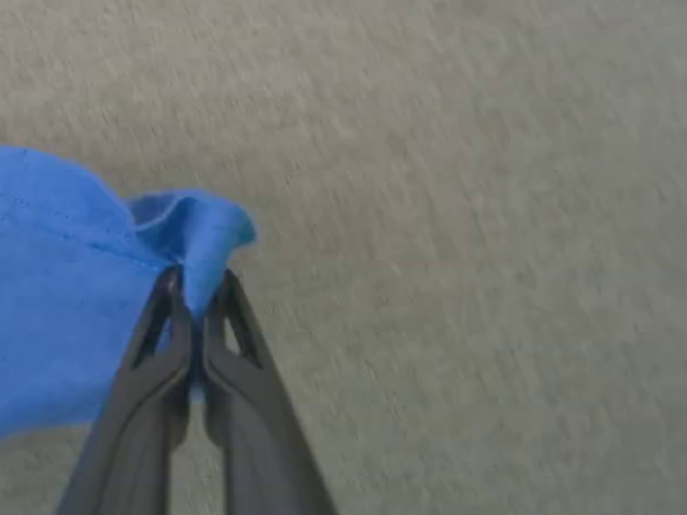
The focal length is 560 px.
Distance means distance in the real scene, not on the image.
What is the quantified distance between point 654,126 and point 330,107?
93 mm

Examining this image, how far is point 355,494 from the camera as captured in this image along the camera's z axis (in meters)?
0.150

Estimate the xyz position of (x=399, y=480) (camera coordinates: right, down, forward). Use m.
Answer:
(0.014, 0.058, 0.152)

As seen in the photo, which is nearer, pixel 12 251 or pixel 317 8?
pixel 12 251

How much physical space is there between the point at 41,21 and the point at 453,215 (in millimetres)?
150

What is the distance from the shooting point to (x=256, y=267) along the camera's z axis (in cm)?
15.8

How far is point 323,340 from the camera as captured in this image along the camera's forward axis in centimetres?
15.7

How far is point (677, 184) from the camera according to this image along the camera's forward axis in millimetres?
181

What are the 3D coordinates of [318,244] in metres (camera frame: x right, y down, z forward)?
(-0.007, -0.004, 0.163)

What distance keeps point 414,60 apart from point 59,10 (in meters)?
0.121

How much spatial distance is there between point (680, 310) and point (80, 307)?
0.161 metres

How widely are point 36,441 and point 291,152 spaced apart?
0.113 m

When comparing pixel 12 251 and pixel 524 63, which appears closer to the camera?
pixel 12 251

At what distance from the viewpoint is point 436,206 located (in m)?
0.170

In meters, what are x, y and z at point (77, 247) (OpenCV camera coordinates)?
(-0.075, -0.003, 0.146)

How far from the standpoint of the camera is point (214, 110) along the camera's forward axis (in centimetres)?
16.9

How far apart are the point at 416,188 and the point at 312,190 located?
30 mm

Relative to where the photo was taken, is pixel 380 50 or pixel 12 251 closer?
pixel 12 251

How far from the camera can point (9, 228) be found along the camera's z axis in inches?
5.81

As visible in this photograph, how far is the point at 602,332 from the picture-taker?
167mm

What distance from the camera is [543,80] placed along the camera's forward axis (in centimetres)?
18.6
